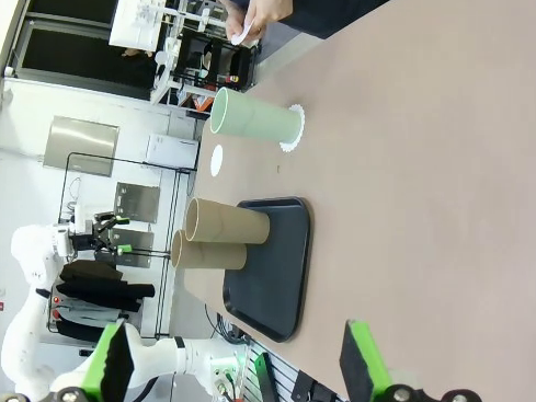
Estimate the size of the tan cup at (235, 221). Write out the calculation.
Actual size ≈ 17.0 cm
Opposite edges: (185, 219), (269, 223)
Size in the image = sqrt((269 - 185)^2 + (223 - 219)^2) = 84 px
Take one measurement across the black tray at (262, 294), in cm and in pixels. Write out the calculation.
Actual size ≈ 26.7 cm
Opposite edges: (259, 331), (273, 199)
Size in the image = sqrt((273 - 259)^2 + (331 - 199)^2) = 133 px
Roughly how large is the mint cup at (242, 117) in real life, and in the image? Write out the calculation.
Actual size ≈ 17.4 cm
Opposite edges: (211, 108), (299, 134)
Size in the image = sqrt((299 - 211)^2 + (134 - 108)^2) = 92 px
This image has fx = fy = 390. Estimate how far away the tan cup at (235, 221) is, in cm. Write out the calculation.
Distance from the camera = focal length * actual size / size in the image = 390 * 17.0 / 84 = 78.9 cm
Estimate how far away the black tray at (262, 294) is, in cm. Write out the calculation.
Distance from the camera = focal length * actual size / size in the image = 390 * 26.7 / 133 = 78.3 cm
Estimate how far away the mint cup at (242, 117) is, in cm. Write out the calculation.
Distance from the camera = focal length * actual size / size in the image = 390 * 17.4 / 92 = 73.8 cm
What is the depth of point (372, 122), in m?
0.533
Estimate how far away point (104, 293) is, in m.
4.246
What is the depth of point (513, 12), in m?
0.296
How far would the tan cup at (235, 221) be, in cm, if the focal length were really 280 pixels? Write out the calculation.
Distance from the camera = focal length * actual size / size in the image = 280 * 17.0 / 84 = 56.7 cm
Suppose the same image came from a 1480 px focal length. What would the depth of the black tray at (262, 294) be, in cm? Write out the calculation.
Distance from the camera = focal length * actual size / size in the image = 1480 * 26.7 / 133 = 297.1 cm
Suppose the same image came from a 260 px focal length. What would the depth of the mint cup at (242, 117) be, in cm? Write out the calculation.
Distance from the camera = focal length * actual size / size in the image = 260 * 17.4 / 92 = 49.2 cm
